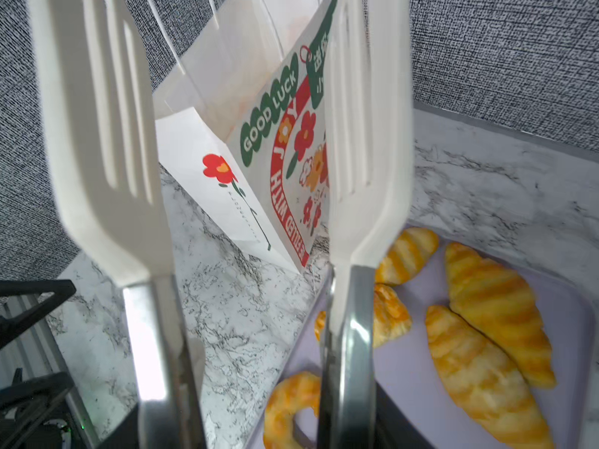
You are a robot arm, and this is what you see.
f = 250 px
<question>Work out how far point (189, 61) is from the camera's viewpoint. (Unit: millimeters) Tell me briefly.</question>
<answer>Along the camera's viewing axis, point (189, 61) is 213 millimeters out.</answer>
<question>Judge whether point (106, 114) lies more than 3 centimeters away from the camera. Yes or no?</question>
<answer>Yes</answer>
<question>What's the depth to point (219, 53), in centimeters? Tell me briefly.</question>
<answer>The camera is separated from point (219, 53) by 23.6 centimeters.</answer>
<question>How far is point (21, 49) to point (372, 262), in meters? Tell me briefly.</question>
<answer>The Euclidean distance from point (21, 49) to point (372, 262) measures 0.581 meters.</answer>
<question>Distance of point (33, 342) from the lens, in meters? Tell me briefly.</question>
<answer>The estimated depth of point (33, 342) from the camera is 0.402 meters.</answer>
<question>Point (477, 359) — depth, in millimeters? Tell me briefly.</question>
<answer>Point (477, 359) has a depth from the camera of 281 millimeters.</answer>
